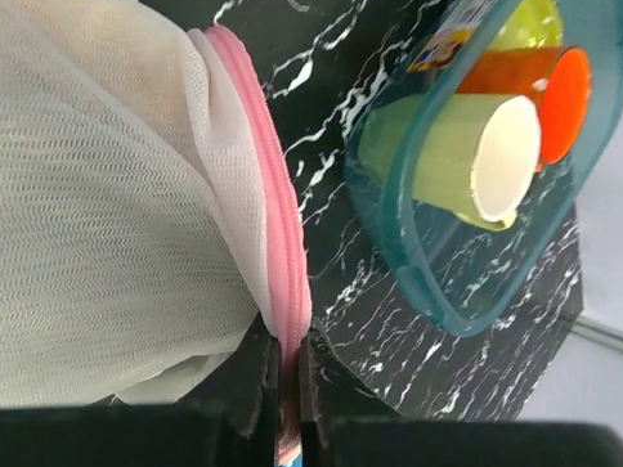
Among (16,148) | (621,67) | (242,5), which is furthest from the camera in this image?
(621,67)

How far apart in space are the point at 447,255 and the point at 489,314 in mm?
100

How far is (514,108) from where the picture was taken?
0.330 m

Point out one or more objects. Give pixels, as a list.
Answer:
- mesh dome [54, 207]

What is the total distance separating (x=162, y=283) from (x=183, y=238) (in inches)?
0.74

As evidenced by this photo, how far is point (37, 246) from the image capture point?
0.519 feet

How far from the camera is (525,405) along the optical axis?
0.871 m

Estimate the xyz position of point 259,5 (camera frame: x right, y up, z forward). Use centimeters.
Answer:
(-3.2, 13.9, 31.4)

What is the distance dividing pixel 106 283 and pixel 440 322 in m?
0.303

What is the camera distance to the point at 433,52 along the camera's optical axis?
0.379 metres

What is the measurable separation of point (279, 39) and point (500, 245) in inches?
16.31

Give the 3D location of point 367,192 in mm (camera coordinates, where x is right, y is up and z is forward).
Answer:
(44, 32, 396)

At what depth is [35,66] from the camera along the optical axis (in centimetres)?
15.2

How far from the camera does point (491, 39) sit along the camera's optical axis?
1.129 ft

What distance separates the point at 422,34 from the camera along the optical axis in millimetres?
423

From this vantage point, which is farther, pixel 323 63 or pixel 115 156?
pixel 323 63

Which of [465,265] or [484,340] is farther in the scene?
[484,340]

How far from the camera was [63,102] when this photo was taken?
15.3 cm
